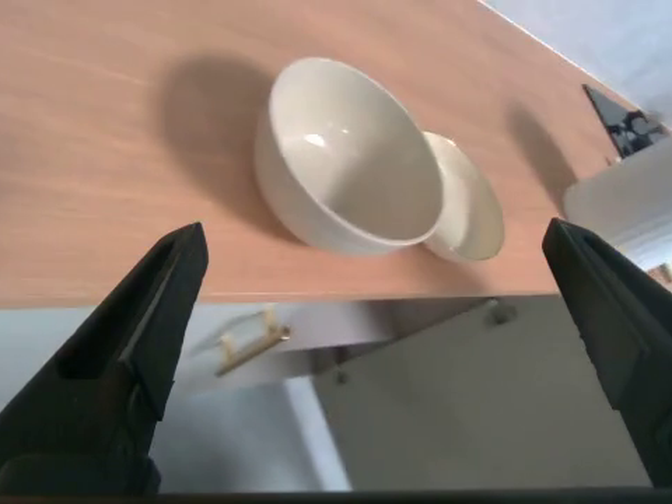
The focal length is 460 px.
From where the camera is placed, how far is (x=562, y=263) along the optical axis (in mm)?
121

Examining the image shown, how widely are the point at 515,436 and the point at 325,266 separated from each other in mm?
568

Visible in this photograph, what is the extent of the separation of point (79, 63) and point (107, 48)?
0.076ft

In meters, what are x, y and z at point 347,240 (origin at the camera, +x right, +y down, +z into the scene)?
(0.007, -0.007, 0.283)

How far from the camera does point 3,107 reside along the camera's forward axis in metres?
0.24

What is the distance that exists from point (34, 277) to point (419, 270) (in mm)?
285

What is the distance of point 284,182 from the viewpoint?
272mm

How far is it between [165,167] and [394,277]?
0.20 m

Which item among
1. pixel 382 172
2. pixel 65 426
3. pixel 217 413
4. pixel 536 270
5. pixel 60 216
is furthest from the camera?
pixel 217 413

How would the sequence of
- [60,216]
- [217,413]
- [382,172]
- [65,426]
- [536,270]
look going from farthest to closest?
1. [217,413]
2. [536,270]
3. [382,172]
4. [60,216]
5. [65,426]

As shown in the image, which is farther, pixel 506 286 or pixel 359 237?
pixel 506 286

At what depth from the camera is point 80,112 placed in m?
0.27

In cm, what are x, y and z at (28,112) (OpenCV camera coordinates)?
(-16.5, -7.5, 24.8)

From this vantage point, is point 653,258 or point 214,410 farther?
point 214,410

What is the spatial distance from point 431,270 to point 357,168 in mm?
118

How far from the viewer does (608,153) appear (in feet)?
2.81

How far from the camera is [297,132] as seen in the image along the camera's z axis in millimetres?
354

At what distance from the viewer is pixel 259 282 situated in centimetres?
29.9

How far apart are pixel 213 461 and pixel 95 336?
952mm

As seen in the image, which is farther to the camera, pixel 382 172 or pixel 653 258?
pixel 653 258

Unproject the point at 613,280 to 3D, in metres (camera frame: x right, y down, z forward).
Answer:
(0.063, 0.007, 0.103)

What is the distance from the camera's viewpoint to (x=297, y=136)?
0.35 metres

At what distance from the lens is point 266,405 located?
3.392 ft
